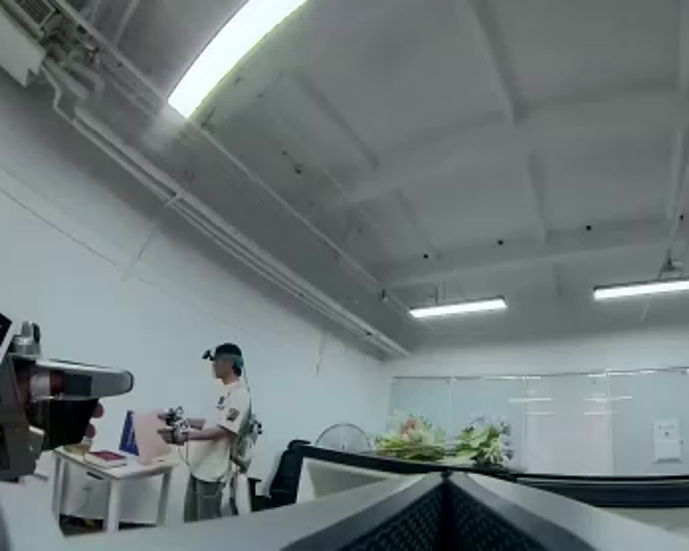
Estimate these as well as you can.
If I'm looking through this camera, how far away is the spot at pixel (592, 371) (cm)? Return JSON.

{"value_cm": 299}

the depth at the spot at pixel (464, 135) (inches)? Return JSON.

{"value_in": 107}

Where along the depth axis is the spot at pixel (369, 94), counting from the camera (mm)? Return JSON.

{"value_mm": 2715}

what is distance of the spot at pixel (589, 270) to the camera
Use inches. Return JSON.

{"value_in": 125}

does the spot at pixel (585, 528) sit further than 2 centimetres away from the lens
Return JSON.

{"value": true}

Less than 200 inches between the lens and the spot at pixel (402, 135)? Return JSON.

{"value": true}

